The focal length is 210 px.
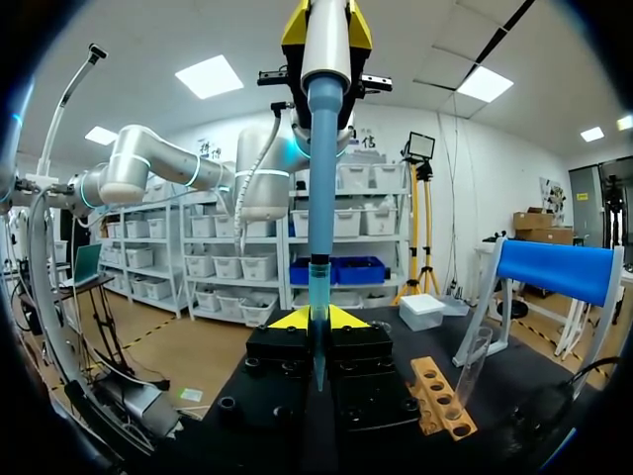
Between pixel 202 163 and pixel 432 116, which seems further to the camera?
pixel 432 116

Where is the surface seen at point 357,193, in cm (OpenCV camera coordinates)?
(32.4, -33.4, 180.9)

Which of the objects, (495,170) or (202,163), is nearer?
(202,163)

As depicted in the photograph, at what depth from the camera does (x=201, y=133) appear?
244.5 centimetres

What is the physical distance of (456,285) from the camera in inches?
86.83

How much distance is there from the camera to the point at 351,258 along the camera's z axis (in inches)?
90.97

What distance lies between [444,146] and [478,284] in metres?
1.90

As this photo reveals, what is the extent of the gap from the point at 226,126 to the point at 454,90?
3002 mm

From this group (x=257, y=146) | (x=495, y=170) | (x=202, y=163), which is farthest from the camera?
(x=495, y=170)

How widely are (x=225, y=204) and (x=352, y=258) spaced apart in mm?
1861

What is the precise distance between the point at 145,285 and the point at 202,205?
56.49 inches

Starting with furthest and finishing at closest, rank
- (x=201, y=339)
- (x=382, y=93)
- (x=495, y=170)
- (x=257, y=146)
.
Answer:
(x=495, y=170) > (x=382, y=93) > (x=201, y=339) > (x=257, y=146)

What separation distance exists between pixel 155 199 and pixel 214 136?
1185 mm

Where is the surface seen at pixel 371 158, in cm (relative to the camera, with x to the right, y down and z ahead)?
(59.7, -85.5, 231.9)

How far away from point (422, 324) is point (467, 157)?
2.78 m

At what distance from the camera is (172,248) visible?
7.922 feet

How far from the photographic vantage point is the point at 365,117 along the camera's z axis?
2.32 m

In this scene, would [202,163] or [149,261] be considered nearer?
[202,163]

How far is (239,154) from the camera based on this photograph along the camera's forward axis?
333 millimetres

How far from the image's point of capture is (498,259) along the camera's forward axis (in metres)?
0.29

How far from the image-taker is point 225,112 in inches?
90.54

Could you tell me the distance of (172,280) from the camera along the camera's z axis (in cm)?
193.1

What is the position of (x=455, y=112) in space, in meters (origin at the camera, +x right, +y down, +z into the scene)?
(1.883, -1.662, 2.118)
